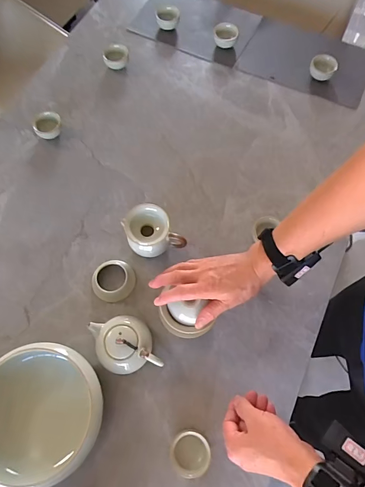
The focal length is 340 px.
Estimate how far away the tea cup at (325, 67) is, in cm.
79.7
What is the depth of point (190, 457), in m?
0.498
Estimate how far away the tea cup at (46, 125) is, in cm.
72.3
